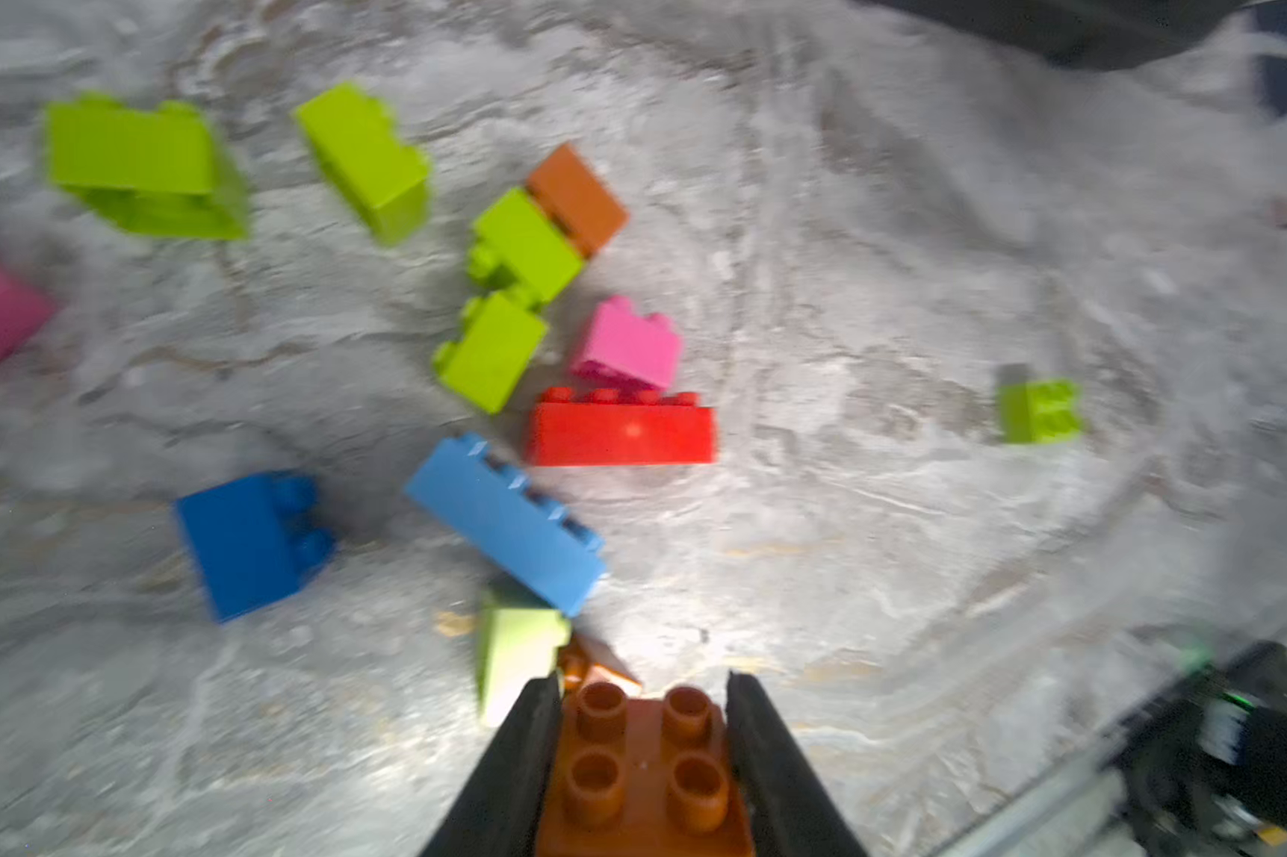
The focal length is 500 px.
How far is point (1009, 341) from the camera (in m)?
0.28
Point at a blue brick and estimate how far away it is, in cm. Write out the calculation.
Position in the image: (258, 542)
Endpoints: (238, 479), (282, 598)
Size in the image = √((282 - 238)² + (598 - 479)²) = 127 px
Actual size ≈ 3.1 cm
Distance = focal length × actual size / size in the image = 500 × 3.1 / 127 = 12.2 cm
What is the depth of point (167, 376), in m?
0.15
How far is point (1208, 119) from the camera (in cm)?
36.0
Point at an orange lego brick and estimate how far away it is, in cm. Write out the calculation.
Position in the image: (567, 190)
Endpoints: (553, 220), (599, 181)
Size in the image = √((599 - 553)² + (220 - 181)²) = 60 px
Actual size ≈ 2.0 cm
Distance = focal length × actual size / size in the image = 500 × 2.0 / 60 = 16.7 cm
